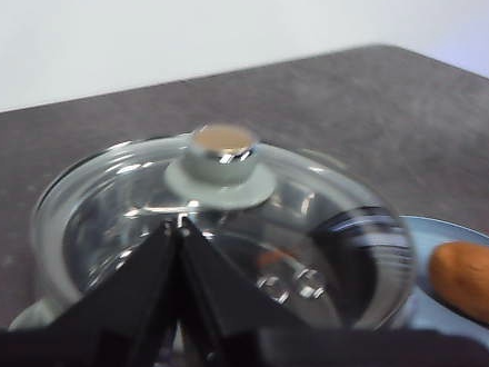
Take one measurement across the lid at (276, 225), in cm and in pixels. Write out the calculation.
Real span ≈ 25.0 cm
Endpoints: (35, 209), (408, 235)
Apparent span = sqrt((408 - 35)^2 + (235 - 209)^2) = 374 px
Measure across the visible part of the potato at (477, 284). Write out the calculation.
Real span ≈ 6.1 cm
Endpoints: (470, 316), (487, 247)
Apparent span = sqrt((487 - 470)^2 + (316 - 247)^2) = 71 px
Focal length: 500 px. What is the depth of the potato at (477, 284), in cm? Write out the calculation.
Depth = focal length * real span / apparent span = 500 * 6.1 / 71 = 43.0 cm
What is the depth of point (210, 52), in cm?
93.8
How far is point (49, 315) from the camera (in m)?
0.292
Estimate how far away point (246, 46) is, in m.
0.976
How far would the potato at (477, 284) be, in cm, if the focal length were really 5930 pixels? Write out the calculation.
Depth = focal length * real span / apparent span = 5930 * 6.1 / 71 = 509.5 cm
